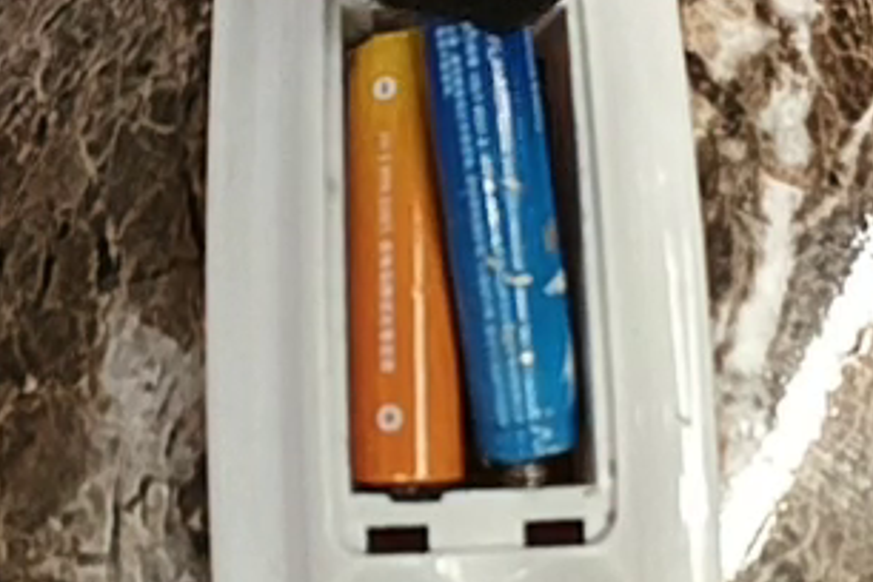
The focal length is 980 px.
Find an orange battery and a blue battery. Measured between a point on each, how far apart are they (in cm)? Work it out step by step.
Orange battery: pixel (403, 323), depth ≈ 8.6 cm
Blue battery: pixel (509, 286), depth ≈ 8.6 cm
Gap across the image ≈ 1.0 cm
Depth gap = 8.6 − 8.6 = 0.0 cm
Distance = √(gap across the image² + depth gap²) = √(1.0² + 0.0²) = 1.0 cm
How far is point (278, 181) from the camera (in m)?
0.088
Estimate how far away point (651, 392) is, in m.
0.087
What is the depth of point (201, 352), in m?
0.103
